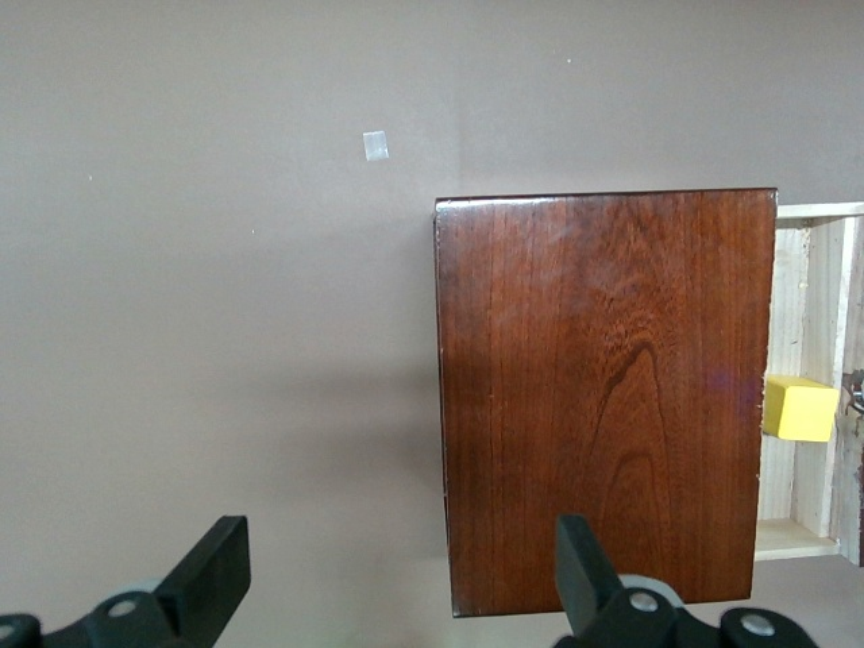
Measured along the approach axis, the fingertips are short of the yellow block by 29.2 cm.
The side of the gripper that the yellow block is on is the right.
